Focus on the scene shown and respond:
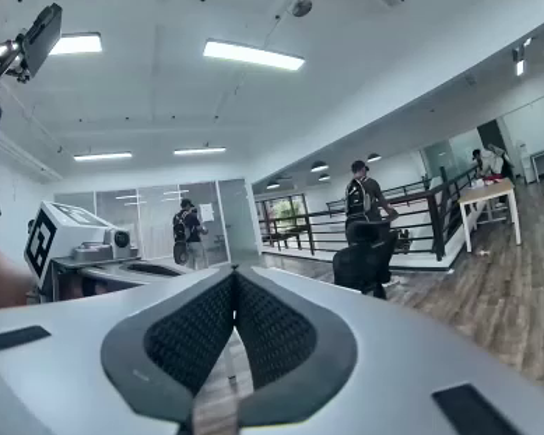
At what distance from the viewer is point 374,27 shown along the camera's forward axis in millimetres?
2191

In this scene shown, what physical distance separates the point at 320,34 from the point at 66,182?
626.2cm

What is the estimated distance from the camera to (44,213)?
0.460 feet

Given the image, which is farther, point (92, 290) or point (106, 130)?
point (106, 130)

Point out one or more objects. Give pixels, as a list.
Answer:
- railing (414, 217)

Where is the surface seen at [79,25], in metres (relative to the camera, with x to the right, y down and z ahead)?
(-2.204, -2.102, 1.163)

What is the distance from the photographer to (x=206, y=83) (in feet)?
9.978

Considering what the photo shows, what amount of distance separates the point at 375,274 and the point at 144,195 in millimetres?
5092

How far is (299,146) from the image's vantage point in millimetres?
4267

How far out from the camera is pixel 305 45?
8.429 ft

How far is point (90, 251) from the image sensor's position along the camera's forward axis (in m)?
0.160

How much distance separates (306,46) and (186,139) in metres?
3.779

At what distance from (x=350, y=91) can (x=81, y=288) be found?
3763 mm

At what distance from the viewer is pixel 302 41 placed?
8.140 feet

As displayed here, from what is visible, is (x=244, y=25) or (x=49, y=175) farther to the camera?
(x=49, y=175)

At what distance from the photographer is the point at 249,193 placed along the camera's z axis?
586.7 centimetres

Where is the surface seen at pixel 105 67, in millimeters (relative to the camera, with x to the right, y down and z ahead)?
(-2408, -2079, 1982)

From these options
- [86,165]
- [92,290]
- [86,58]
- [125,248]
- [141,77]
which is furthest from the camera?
[86,165]
